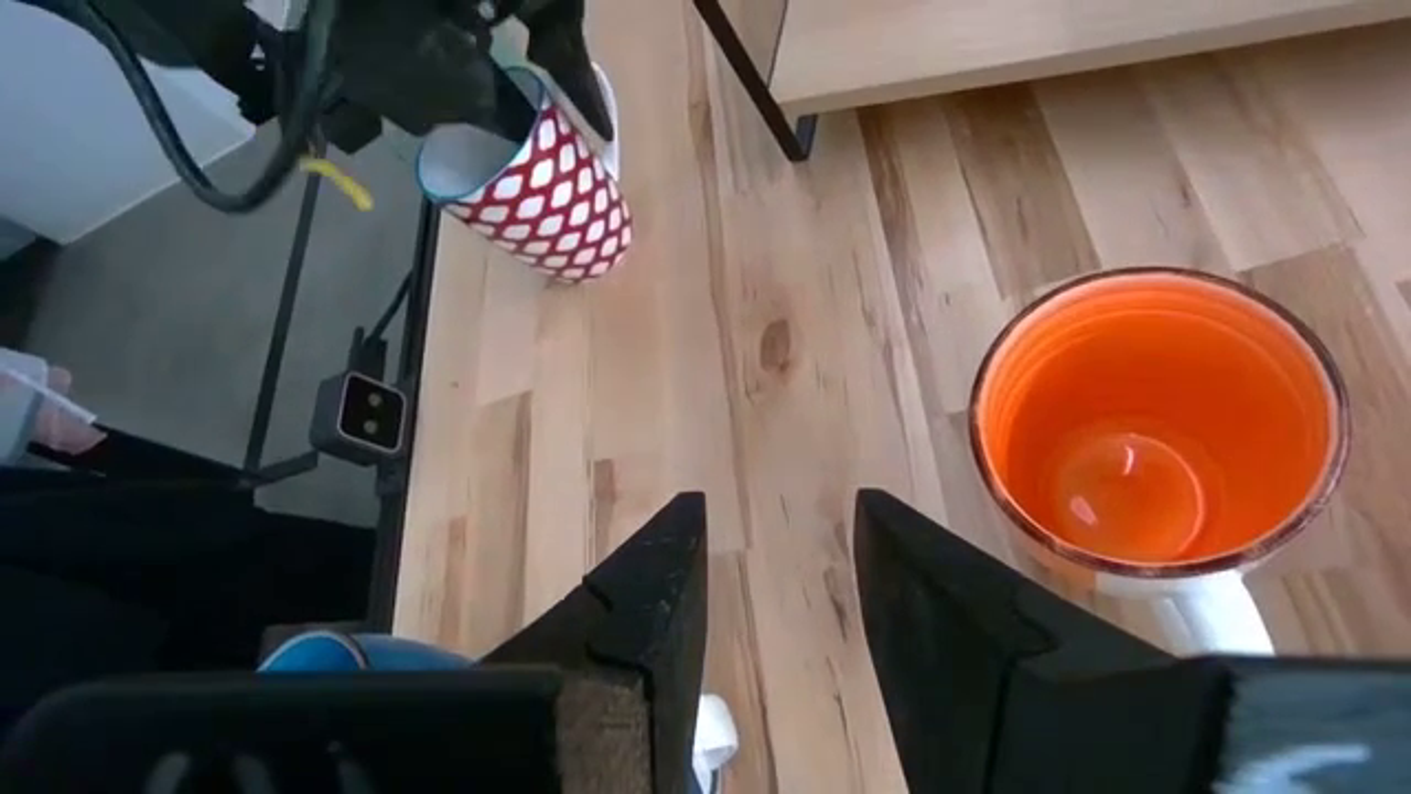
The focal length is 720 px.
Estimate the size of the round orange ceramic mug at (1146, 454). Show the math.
True size ≈ 9.0 cm
Edge pixels: (1094, 584), (1217, 277)
Size in pixels = √((1217 − 1094)² + (584 − 277)²) = 331 px
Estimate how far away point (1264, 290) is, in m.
0.281
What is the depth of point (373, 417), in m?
0.438
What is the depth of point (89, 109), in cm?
259.9
